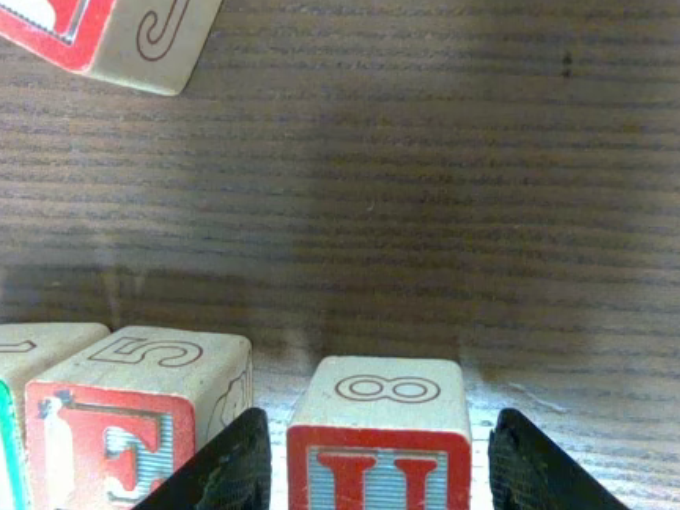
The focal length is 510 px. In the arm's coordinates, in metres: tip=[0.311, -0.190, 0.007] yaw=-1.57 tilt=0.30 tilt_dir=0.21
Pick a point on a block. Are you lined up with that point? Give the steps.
Block: pixel (380, 438)
Where the gripper would land: (370, 439)
Offset right in the picture ~ 0.002 m
Offset up in the picture ~ 0.008 m
Picture right, in the arm's axes = (cos(yaw), sin(yaw)) = (cos(-1.57), sin(-1.57)) = (0.001, -1.000)
Picture up, in the arm's axes = (-sin(yaw), cos(yaw)) = (1.000, 0.001)
Move = offset right * picture right + offset up * picture up = 0.002 * (0.001, -1.000) + 0.008 * (1.000, 0.001) = (0.008, -0.002) m
New position = tip + move = (0.311, -0.190) + (0.008, -0.002) = (0.319, -0.192) m
Distance to move = sqrt(0.008**2 + (-0.002)**2) = 0.008 m
Lined up (within 0.02 m)? 0.008 < 0.02, so yes
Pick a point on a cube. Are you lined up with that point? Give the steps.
Cube: pixel (128, 406)
Where the gripper would land: (370, 439)
Offset right in the picture ~ -0.040 m
Offset up in the picture ~ 0.010 m
Picture right, in the arm's axes = (cos(yaw), sin(yaw)) = (cos(-1.57), sin(-1.57)) = (0.001, -1.000)
Picture up, in the arm's axes = (-sin(yaw), cos(yaw)) = (1.000, 0.001)
Move = offset right * picture right + offset up * picture up = -0.040 * (0.001, -1.000) + 0.010 * (1.000, 0.001) = (0.010, 0.040) m
New position = tip + move = (0.311, -0.190) + (0.010, 0.040) = (0.321, -0.150) m
Distance to move = sqrt(0.010**2 + 0.040**2) = 0.041 m
Lined up (within 0.02 m)? 0.041 >= 0.02, so no
